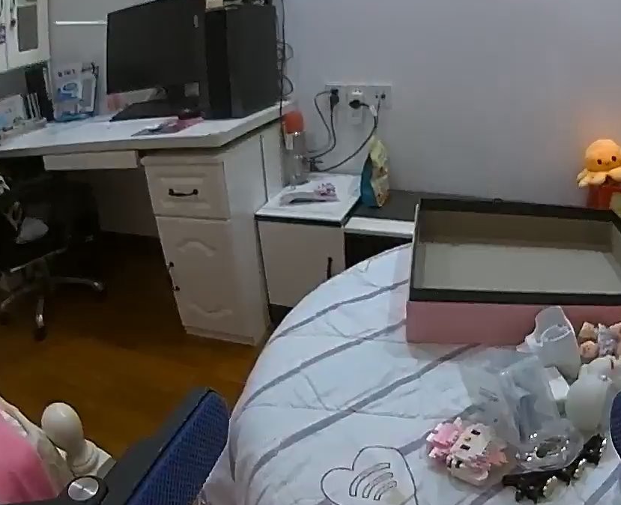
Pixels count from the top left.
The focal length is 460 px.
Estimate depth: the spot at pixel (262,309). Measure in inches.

Approximately 64.5 inches.

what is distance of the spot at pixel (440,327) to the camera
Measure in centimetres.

Approximately 41.6 centimetres.

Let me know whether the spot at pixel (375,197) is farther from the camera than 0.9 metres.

Yes.

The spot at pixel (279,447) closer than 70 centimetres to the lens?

Yes.

